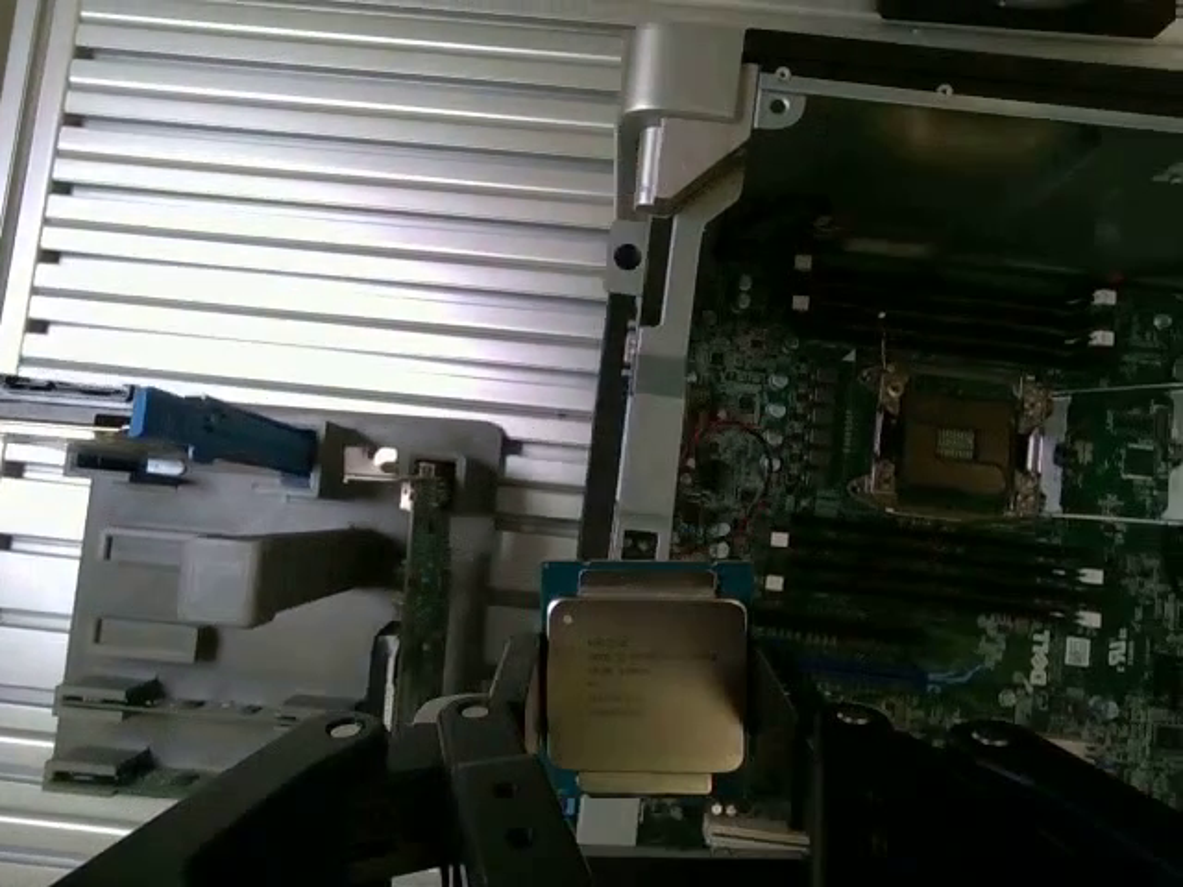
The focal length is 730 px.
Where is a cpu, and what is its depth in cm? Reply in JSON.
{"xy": [642, 690], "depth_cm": 14.0}
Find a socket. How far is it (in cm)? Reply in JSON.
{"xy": [952, 446], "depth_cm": 36.1}
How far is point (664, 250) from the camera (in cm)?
23.6
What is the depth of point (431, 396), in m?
0.39
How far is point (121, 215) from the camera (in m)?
0.40
